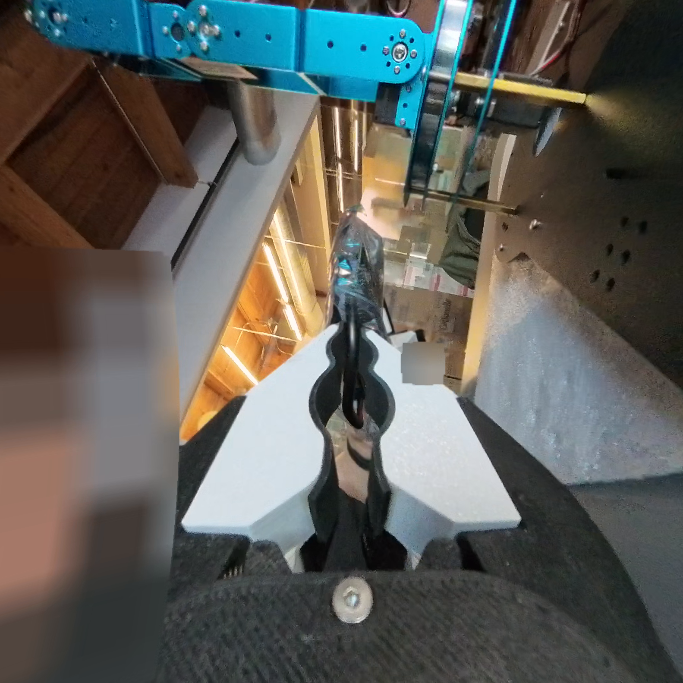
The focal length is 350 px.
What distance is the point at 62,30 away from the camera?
21.4 centimetres

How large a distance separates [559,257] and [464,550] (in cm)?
12.4

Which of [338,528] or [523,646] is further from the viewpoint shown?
[338,528]

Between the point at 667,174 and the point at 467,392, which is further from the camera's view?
the point at 467,392

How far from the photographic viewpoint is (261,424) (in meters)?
0.086

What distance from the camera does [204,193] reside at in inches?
123.72

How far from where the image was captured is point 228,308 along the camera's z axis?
2706 millimetres

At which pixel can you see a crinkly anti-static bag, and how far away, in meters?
(354, 276), 0.146 meters

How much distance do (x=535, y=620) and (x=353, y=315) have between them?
0.348 ft

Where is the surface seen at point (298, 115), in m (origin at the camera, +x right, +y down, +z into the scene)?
(-0.410, -2.224, 3.591)

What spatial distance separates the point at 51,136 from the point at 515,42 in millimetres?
2884

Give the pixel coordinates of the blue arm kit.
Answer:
(222, 34)

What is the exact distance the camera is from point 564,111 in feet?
0.568

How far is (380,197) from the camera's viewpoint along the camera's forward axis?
3294 mm

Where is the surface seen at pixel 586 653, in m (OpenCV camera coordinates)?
(0.032, 0.040, 0.041)

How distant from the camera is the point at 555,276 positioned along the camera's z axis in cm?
13.6

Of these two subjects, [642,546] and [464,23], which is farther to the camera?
[464,23]

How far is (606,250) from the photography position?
10.5 cm

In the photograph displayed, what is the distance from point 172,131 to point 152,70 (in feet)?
10.141
